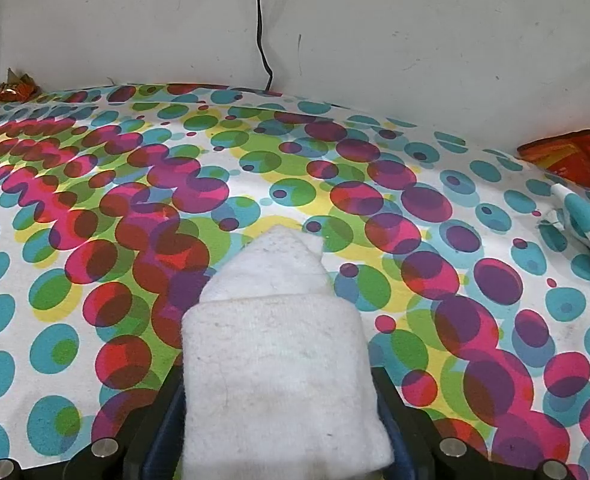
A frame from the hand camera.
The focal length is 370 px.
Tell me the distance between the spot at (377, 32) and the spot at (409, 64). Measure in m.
0.032
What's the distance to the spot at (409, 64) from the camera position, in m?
0.238
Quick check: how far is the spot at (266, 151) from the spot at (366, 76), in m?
0.103
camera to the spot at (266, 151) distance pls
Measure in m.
0.224
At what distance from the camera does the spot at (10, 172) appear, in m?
0.213
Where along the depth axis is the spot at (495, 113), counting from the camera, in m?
0.238
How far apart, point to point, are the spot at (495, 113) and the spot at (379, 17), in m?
0.109
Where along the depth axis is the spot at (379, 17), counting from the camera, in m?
0.220
